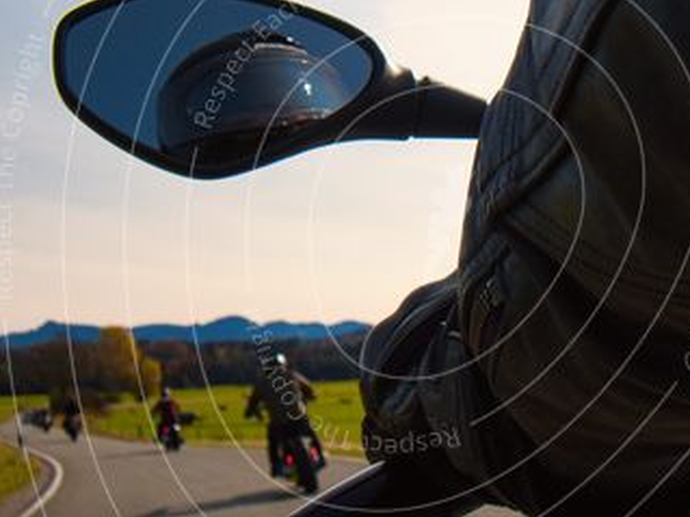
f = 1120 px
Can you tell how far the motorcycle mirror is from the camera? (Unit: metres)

0.453

